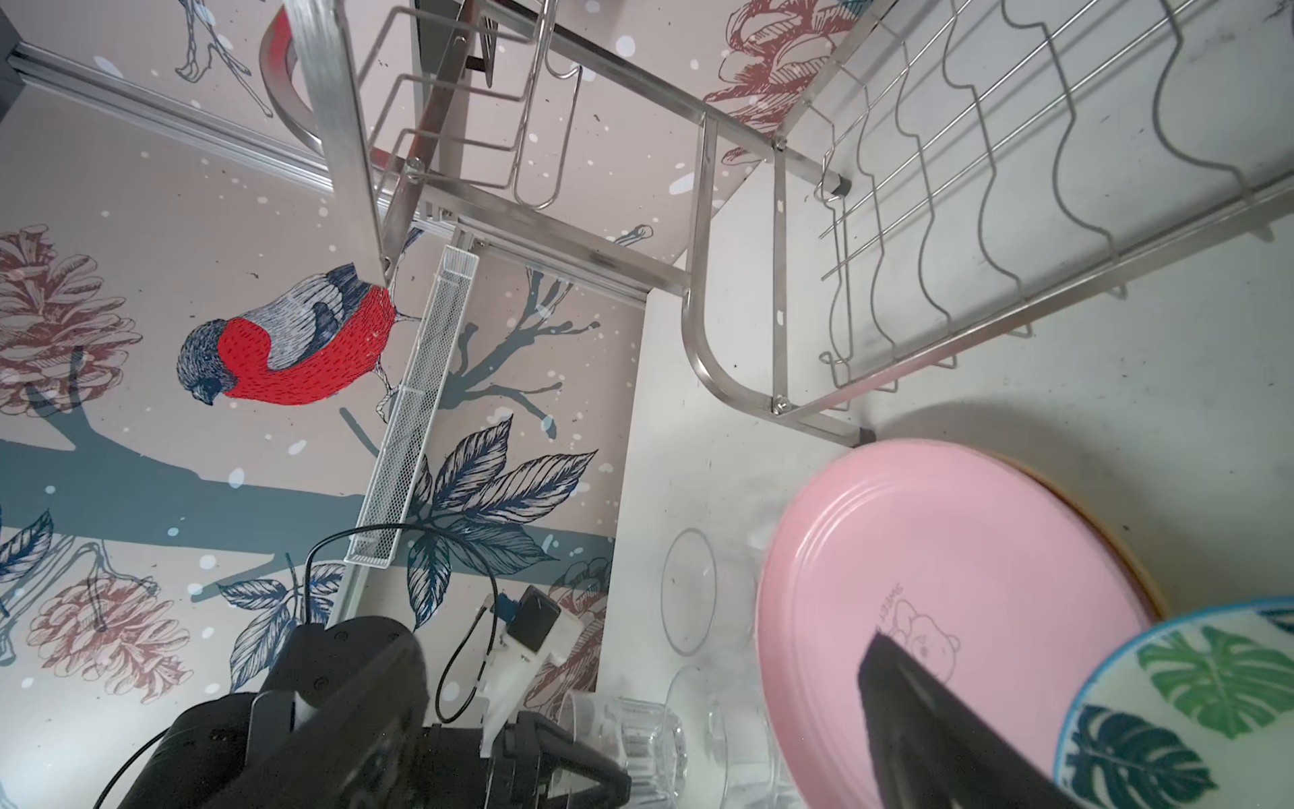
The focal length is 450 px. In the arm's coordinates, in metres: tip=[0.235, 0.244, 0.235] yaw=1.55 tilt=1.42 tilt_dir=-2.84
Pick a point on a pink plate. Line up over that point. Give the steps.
Pink plate: at (927, 549)
Where the gripper would land: (1183, 733)
Gap right in the picture ≈ -0.047 m
Gap up in the picture ≈ 0.083 m
Picture right, in the arm's axes = (cos(yaw), sin(yaw)) = (cos(1.55), sin(1.55)) = (0.021, 1.000)
Picture up, in the arm's axes = (-sin(yaw), cos(yaw)) = (-1.000, 0.021)
Move = gap right × picture right + gap up × picture up = -0.047 × (0.021, 1.000) + 0.083 × (-1.000, 0.021) = (-0.084, -0.045) m
Goal = tip + move = (0.235, 0.244) + (-0.084, -0.045) = (0.151, 0.199) m
Distance to move = √((-0.084)² + (-0.045)²) = 0.095 m
Lined up to begin with (within 0.02 m)? 0.095 ≥ 0.02, so no
